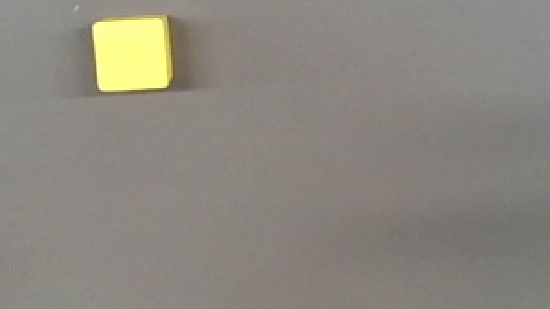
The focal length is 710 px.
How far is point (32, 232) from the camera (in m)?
0.586
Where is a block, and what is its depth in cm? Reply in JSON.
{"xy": [133, 54], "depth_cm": 50.1}
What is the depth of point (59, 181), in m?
0.576
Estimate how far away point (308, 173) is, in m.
0.575
